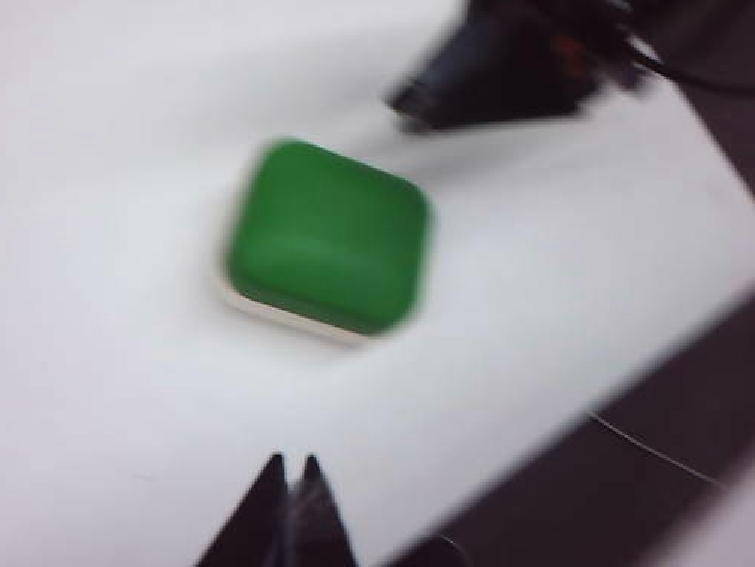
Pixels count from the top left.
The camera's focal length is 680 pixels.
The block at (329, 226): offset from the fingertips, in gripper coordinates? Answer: left 0.6 cm, down 9.2 cm and forward 22.4 cm
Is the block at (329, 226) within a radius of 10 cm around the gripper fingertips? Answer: no
